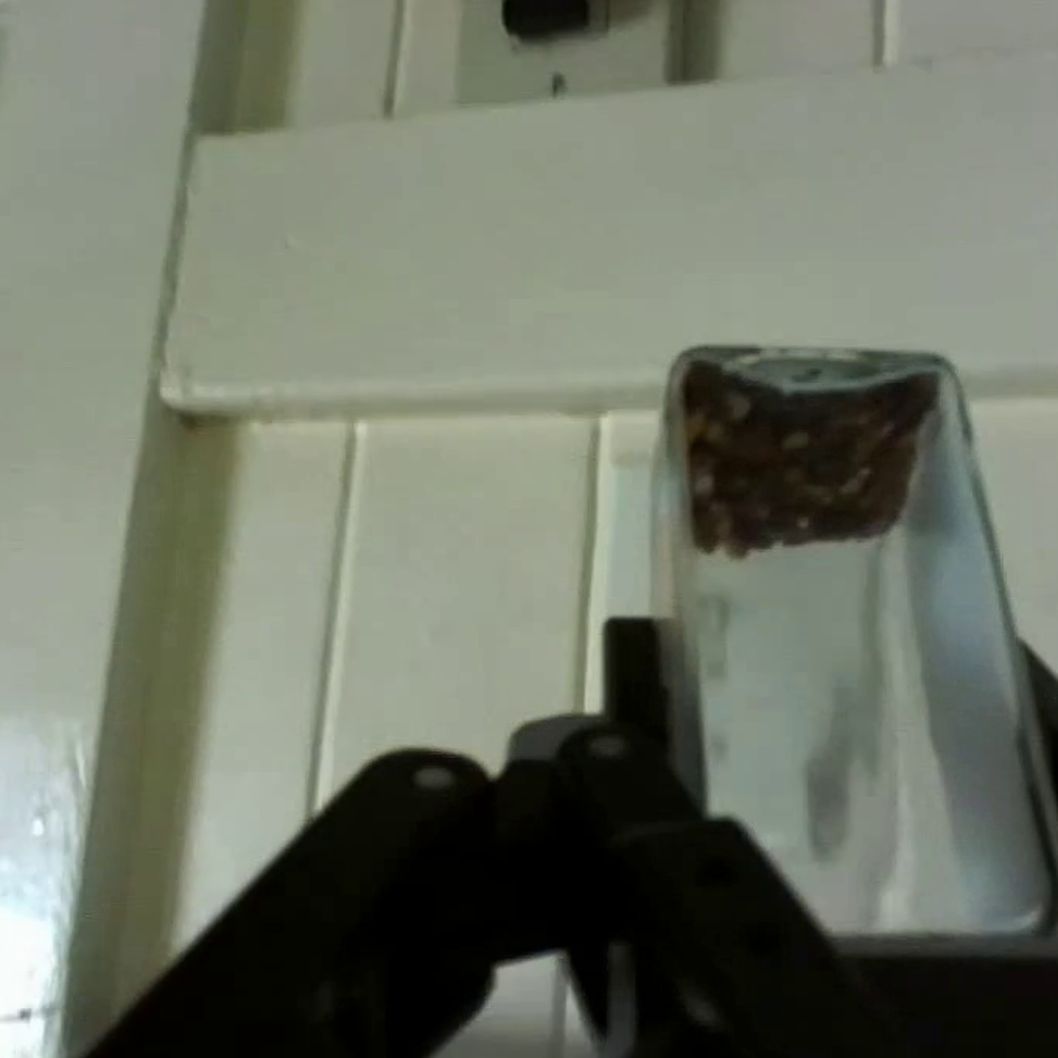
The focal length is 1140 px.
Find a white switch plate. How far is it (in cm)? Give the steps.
Pixel: (615, 59)
Edge pixels: (458, 52), (677, 52)
Size in the image = 677 - 458 = 219 px
True size ~ 7.6 cm
Depth = focal length * true size / size in the image = 1140 * 7.6 / 219 = 39.6 cm
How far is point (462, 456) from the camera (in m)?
0.36
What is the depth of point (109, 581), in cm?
35.4
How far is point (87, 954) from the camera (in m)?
0.33
